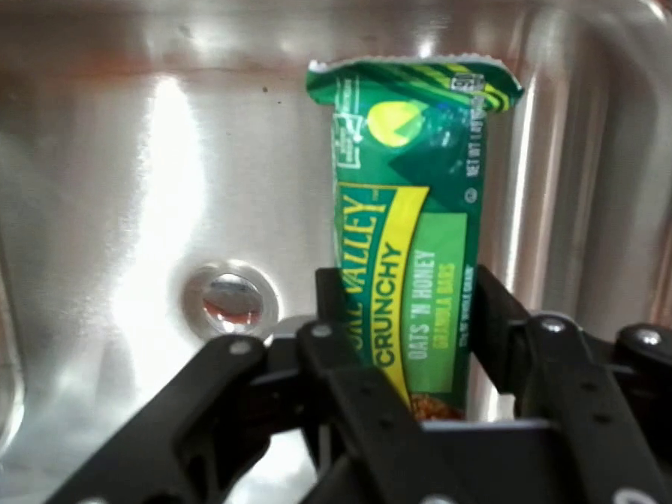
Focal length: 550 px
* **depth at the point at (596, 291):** 26.1 centimeters
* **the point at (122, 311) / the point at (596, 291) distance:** 29.2 centimeters
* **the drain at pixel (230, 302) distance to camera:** 35.8 centimeters
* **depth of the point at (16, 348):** 39.7 centimeters
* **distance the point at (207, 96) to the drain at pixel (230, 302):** 13.2 centimeters
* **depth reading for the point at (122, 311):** 37.3 centimeters
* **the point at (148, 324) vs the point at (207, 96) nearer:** The point at (207, 96)
